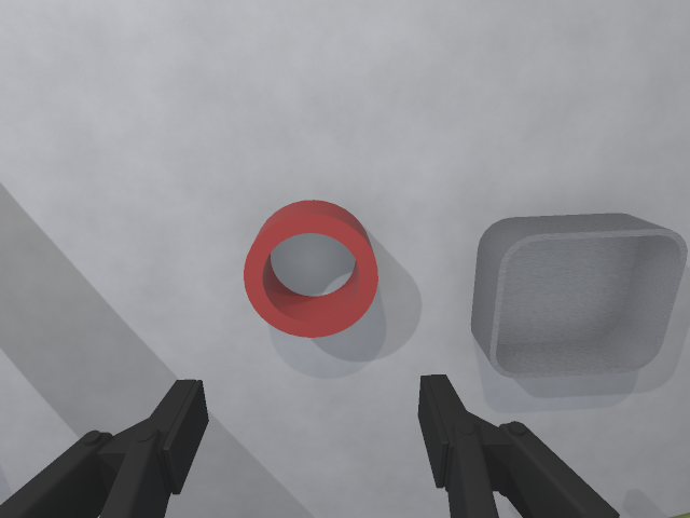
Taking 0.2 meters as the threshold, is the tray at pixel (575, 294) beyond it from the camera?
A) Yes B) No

A

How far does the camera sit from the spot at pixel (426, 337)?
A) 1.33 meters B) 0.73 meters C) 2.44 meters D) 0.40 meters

D

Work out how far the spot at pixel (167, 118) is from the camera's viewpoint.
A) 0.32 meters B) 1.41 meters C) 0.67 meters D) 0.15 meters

A

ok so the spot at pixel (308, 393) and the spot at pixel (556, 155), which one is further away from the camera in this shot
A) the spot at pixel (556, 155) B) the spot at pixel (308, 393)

B

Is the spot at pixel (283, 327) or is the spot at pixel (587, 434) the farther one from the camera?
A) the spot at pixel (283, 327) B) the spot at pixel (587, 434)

B

